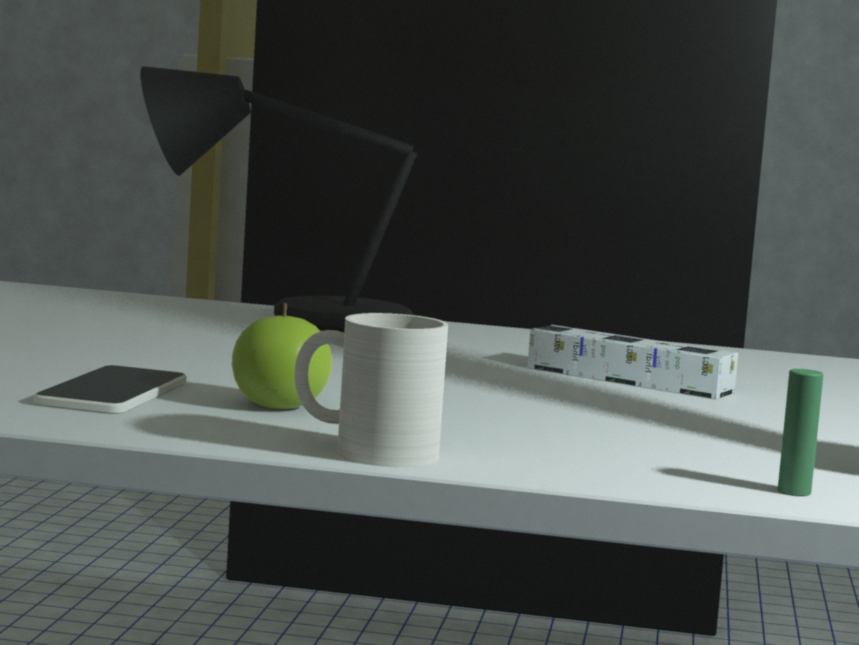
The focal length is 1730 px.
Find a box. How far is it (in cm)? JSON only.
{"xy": [633, 361], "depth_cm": 155.1}
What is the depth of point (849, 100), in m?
4.41
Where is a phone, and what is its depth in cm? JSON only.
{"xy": [110, 389], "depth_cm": 133.1}
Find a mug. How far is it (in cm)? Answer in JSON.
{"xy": [384, 388], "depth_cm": 116.7}
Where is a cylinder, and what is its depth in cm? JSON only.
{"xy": [800, 432], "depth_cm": 116.4}
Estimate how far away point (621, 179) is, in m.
2.74
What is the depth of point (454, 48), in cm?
275.7
